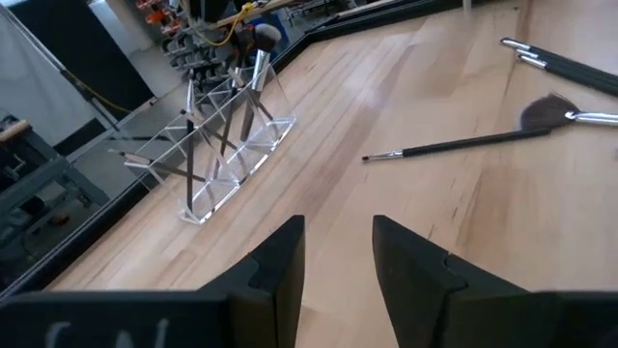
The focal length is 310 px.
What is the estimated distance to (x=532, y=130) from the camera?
0.228 meters

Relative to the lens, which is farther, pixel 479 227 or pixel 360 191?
pixel 360 191

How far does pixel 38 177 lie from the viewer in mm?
2068

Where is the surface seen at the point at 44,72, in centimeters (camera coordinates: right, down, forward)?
(-304.3, -118.6, 353.3)

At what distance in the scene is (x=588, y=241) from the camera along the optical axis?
0.161 meters

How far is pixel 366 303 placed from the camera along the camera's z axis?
0.183m

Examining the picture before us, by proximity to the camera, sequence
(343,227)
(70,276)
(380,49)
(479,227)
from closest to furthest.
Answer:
(479,227)
(343,227)
(70,276)
(380,49)

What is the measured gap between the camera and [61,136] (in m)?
3.709

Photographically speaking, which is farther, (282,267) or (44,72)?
(44,72)

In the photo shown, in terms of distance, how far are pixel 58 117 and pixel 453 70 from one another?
4.626 m

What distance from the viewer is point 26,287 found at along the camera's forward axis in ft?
1.077

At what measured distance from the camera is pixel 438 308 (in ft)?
0.202

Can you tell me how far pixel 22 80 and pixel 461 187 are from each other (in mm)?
4710

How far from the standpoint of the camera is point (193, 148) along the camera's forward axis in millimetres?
304

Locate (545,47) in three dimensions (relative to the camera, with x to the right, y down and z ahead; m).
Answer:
(0.232, -0.128, 0.308)

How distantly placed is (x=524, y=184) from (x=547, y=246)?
4.8cm

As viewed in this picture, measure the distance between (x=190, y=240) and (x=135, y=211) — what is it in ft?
0.465

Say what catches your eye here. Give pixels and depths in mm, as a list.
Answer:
- loose brushes (454, 145): 249 mm
- holder (222, 135): 335 mm
